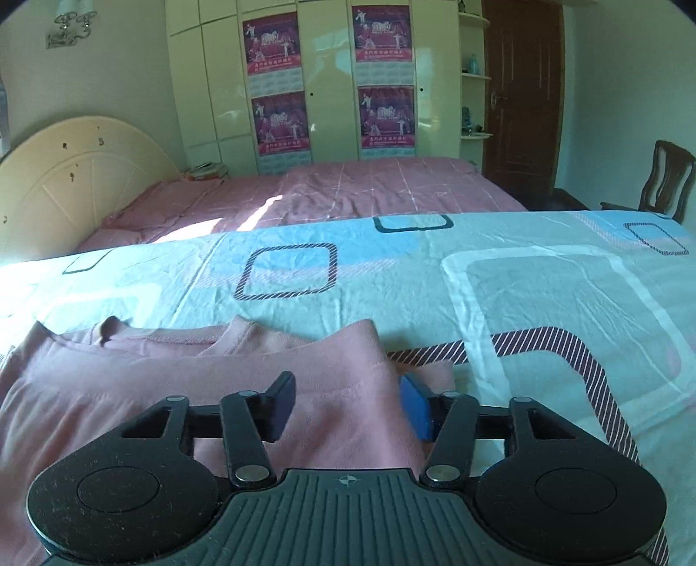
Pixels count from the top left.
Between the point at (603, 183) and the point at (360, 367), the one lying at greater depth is the point at (603, 183).
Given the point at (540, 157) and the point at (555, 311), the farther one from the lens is the point at (540, 157).
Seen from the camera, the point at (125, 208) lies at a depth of 1.4 meters.
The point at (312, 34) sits 1.6 meters from the camera.
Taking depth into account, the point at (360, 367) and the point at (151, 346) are 0.2 meters apart.
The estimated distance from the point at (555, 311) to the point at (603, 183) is 2.8 meters.
